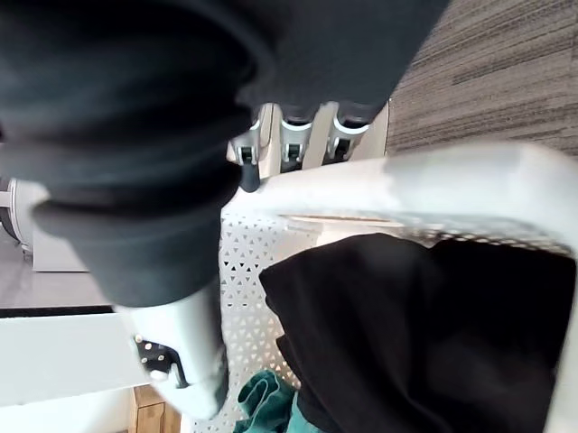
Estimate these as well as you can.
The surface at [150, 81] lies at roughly 1.5 in from the camera.
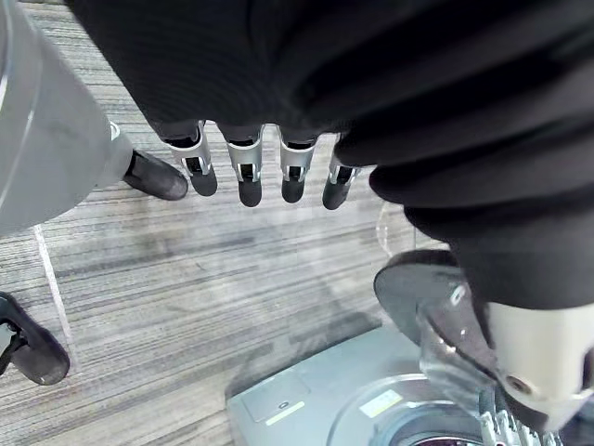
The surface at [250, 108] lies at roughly 3.1 in from the camera.
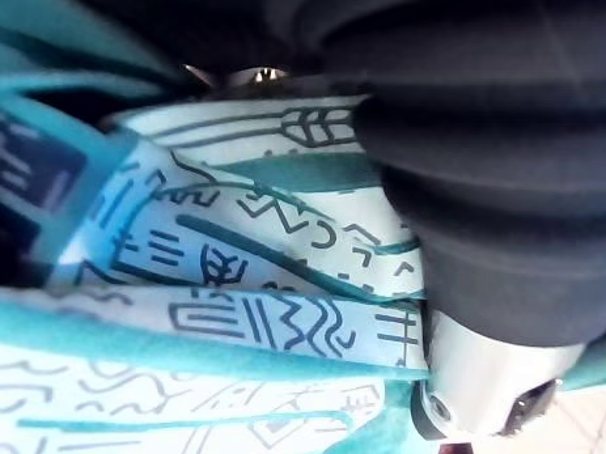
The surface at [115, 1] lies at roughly 3.3 in from the camera.
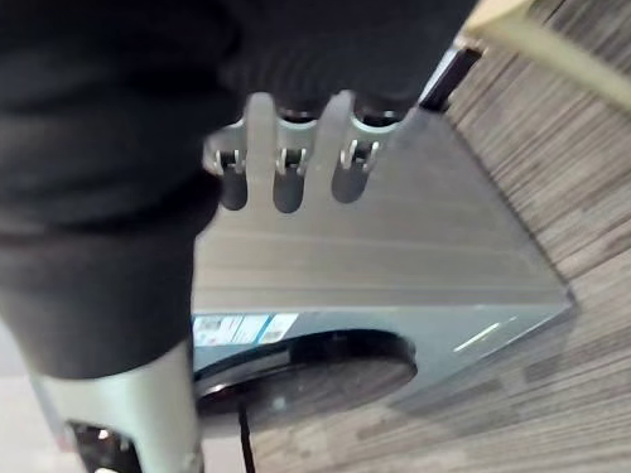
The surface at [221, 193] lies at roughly 2.7 in from the camera.
